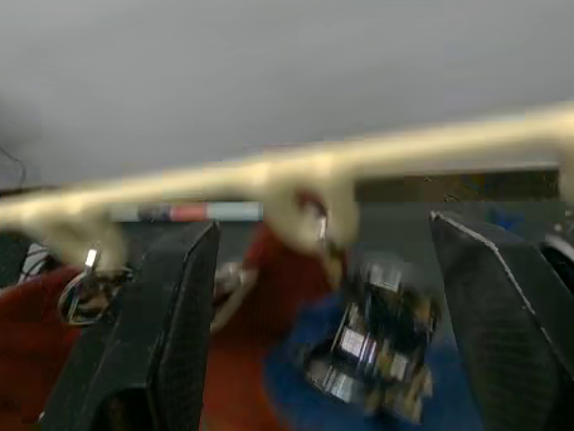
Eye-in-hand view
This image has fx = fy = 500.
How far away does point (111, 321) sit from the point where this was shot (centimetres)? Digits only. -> 7.0
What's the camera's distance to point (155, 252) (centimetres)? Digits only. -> 8.4
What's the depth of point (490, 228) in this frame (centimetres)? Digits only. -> 9.1
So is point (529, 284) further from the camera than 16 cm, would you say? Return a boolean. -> false
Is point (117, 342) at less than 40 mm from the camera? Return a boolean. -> false
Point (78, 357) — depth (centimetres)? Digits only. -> 6.6
